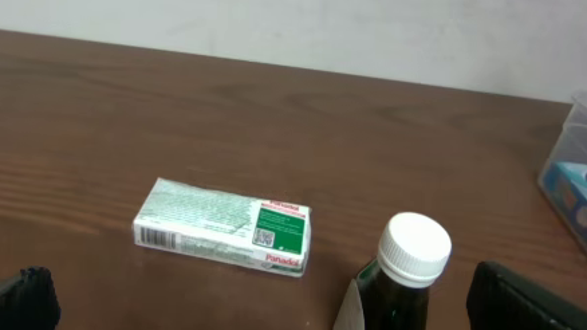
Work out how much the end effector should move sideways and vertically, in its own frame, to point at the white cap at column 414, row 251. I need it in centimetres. 7.2 centimetres to the right; 6.0 centimetres down.
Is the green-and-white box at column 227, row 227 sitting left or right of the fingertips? Left.
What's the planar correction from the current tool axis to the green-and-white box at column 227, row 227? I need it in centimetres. 1.8 centimetres to the left; 12.1 centimetres down.
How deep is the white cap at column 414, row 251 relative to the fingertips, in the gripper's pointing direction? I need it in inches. 3.1 inches.
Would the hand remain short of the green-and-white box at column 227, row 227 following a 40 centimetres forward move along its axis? No.
